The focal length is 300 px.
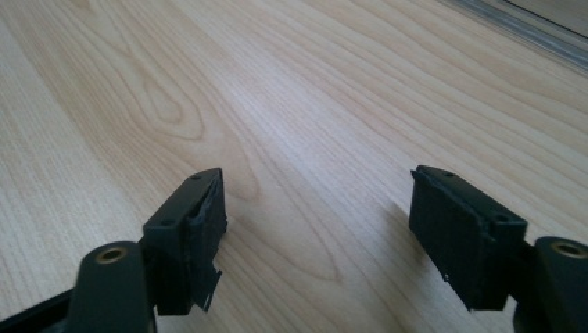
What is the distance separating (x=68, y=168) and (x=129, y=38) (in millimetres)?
79

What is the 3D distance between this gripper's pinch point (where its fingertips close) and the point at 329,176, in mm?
8

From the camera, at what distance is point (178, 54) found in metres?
0.150

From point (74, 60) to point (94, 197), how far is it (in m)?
0.082

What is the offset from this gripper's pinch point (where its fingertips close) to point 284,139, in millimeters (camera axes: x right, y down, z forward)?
(-12, -20, 12)

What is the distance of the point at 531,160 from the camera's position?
119 mm

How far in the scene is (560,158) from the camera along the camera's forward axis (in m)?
0.119

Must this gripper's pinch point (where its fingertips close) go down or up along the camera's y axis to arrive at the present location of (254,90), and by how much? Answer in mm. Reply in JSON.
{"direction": "up", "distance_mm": 43}

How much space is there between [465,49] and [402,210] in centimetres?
9.9

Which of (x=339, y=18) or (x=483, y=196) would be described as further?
(x=339, y=18)

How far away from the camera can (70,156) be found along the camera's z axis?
0.397 ft

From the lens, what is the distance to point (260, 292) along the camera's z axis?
0.312ft

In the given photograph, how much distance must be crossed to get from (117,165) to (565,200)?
0.560ft

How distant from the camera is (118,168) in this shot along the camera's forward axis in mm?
118

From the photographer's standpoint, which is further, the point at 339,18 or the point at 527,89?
the point at 339,18

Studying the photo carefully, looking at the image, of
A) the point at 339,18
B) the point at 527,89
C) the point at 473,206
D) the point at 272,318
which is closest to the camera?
the point at 473,206

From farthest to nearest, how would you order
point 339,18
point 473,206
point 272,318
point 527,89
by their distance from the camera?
1. point 339,18
2. point 527,89
3. point 272,318
4. point 473,206

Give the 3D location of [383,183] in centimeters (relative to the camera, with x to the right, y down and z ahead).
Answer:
(3.4, 0.6, 11.4)

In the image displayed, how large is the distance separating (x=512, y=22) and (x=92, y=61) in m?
0.220

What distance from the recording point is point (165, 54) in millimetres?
151

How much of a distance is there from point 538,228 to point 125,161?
156 mm

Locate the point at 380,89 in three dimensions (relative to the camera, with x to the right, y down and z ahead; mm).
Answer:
(40, -36, 138)

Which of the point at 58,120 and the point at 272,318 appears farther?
the point at 58,120

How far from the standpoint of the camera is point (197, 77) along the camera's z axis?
0.467ft

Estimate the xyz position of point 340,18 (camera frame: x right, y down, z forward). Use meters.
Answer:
(0.026, -0.082, 0.164)

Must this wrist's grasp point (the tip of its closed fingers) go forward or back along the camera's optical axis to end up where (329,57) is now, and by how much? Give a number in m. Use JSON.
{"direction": "forward", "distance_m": 0.037}

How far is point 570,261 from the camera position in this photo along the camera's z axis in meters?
0.057
